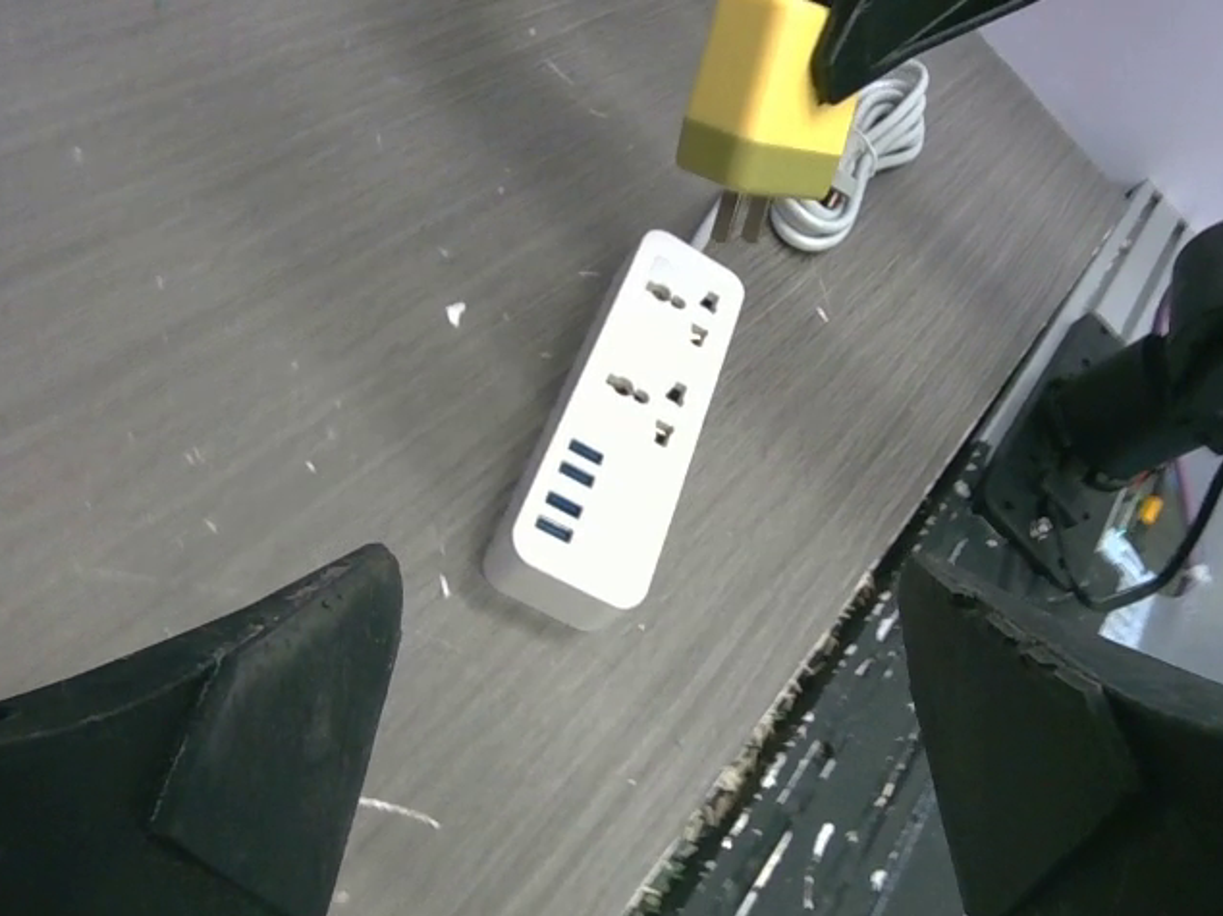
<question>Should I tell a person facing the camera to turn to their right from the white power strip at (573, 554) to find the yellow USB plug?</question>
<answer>no</answer>
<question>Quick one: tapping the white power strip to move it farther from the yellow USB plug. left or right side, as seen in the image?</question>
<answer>right</answer>
